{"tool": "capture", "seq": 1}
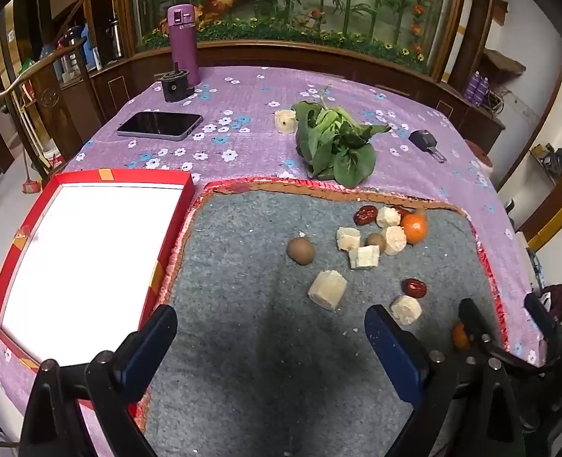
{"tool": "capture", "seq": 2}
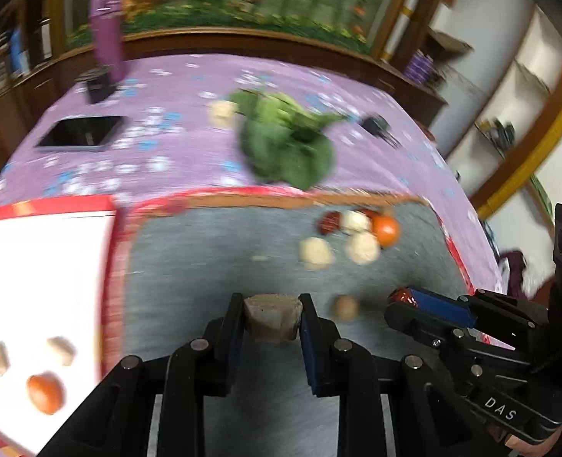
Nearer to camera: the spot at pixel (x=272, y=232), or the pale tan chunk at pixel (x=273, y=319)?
the pale tan chunk at pixel (x=273, y=319)
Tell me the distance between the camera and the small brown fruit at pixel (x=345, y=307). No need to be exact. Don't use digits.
nineteen centimetres
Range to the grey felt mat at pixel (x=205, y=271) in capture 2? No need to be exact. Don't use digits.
eighteen centimetres
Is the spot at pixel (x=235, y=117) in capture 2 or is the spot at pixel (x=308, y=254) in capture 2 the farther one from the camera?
the spot at pixel (x=235, y=117) in capture 2
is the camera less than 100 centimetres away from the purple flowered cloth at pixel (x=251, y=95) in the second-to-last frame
yes
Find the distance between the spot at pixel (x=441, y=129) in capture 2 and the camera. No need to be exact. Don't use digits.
one hundred twenty-eight centimetres
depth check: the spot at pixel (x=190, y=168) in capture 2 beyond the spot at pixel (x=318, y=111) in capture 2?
no
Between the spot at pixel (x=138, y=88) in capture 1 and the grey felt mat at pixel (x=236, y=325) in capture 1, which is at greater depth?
the spot at pixel (x=138, y=88) in capture 1
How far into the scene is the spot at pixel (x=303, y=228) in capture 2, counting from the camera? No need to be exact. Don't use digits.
twenty-two centimetres
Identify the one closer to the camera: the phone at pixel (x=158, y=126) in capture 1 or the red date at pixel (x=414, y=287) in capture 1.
the red date
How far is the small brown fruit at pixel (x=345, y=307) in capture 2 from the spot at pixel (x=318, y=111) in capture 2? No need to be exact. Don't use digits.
thirty-four centimetres
